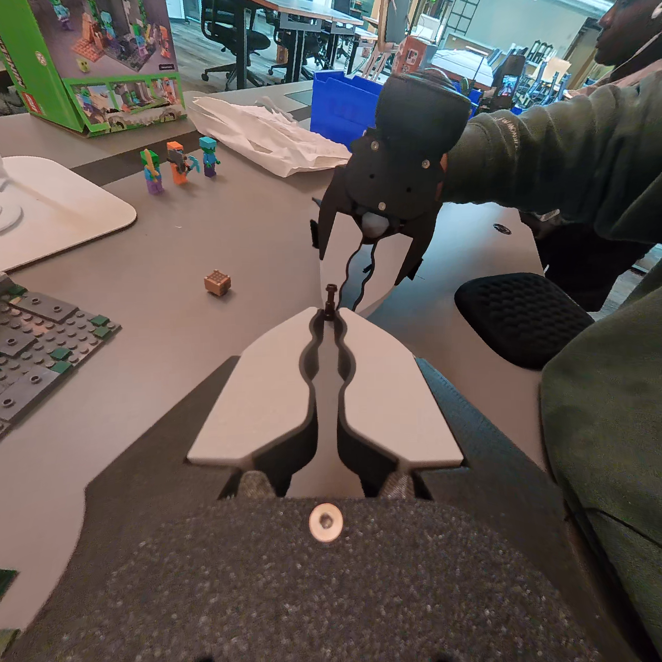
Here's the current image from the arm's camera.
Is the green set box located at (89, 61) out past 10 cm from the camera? yes
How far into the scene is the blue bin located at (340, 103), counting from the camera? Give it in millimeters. About 540 mm from the camera.
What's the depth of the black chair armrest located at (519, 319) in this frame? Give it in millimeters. It's 310 mm away.
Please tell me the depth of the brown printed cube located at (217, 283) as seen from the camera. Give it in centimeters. About 24.2 cm.
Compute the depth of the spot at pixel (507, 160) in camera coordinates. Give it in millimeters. Looks like 264 mm.
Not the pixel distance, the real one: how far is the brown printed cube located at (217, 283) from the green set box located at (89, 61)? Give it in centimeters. I get 36.3 cm.
